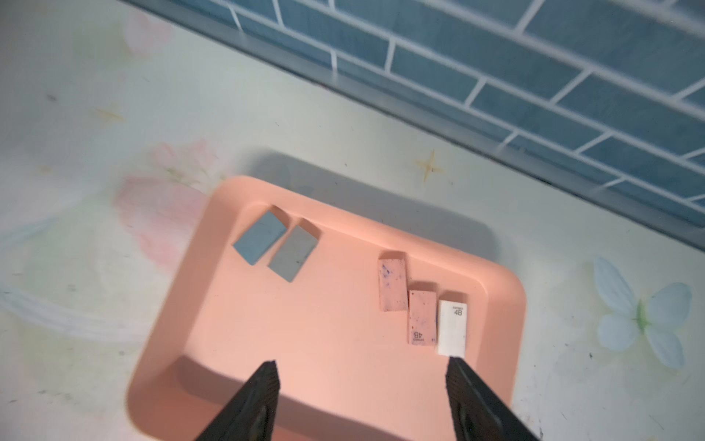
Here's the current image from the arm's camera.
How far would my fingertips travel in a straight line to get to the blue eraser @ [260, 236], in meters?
It's 0.175 m.
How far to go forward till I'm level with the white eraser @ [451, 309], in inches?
4.8 in.
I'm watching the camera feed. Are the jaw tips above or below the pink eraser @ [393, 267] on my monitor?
In the camera image, the jaw tips are below the pink eraser @ [393, 267].
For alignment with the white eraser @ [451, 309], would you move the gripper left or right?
Right, that's it.
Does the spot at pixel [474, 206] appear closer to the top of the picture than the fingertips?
Yes.
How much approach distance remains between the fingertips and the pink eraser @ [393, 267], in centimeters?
Around 13.9 cm to go.
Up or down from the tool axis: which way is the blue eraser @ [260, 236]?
In the tool frame, the vertical direction toward the blue eraser @ [260, 236] is down.
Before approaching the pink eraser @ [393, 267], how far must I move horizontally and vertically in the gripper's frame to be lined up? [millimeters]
The alignment correction needed for the pink eraser @ [393, 267] in the end effector's frame is 36 mm right and 54 mm down.
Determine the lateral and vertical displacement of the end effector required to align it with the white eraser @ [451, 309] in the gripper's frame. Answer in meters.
It's 0.093 m right and 0.088 m down in the gripper's frame.
